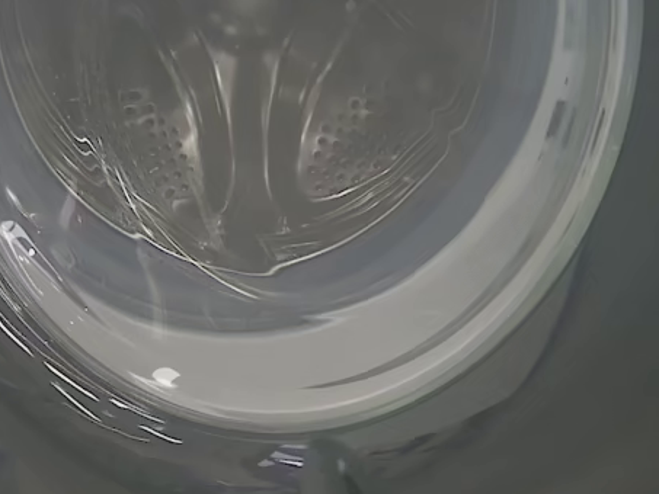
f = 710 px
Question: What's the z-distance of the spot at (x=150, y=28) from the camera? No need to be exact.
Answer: 410 mm

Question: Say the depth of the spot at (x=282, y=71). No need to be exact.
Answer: 428 mm

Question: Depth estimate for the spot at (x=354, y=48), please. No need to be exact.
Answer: 424 mm

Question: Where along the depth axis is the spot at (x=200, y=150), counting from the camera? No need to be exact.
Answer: 440 mm

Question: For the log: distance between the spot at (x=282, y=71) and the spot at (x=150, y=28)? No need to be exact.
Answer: 77 mm

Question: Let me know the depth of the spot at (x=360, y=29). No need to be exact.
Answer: 420 mm

